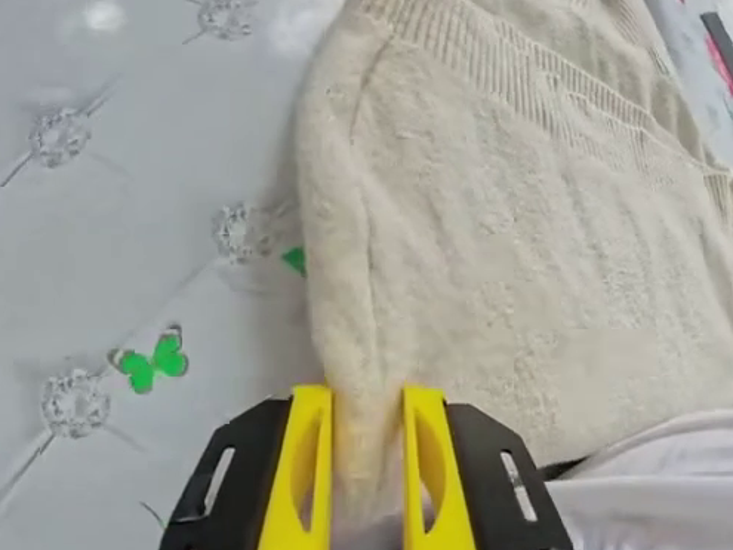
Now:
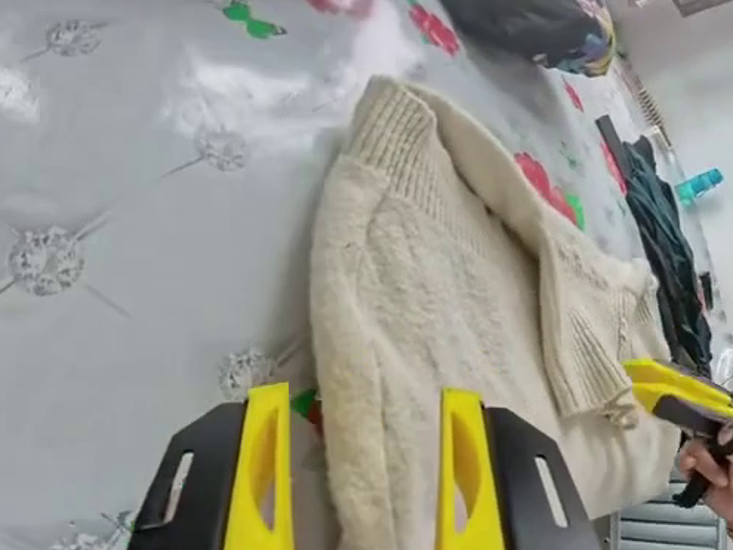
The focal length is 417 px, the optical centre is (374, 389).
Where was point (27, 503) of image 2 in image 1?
[32, 340]
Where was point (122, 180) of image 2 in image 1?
[127, 60]
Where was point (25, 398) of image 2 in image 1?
[36, 251]
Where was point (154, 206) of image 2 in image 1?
[157, 79]
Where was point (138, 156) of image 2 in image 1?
[143, 38]
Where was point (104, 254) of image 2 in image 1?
[108, 125]
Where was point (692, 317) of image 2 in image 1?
out of view
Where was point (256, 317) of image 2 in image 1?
[253, 172]
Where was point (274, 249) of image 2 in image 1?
[277, 108]
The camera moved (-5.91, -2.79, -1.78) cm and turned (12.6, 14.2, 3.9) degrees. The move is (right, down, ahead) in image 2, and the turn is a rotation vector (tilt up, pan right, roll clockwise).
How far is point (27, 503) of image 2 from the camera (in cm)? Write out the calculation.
In image 1: (32, 340)
Lens distortion: too large to triangulate
Estimated depth ≈ 13.7 cm
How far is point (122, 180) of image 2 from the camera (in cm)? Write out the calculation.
In image 1: (127, 60)
Lens distortion: too large to triangulate
Estimated depth ≈ 17.7 cm
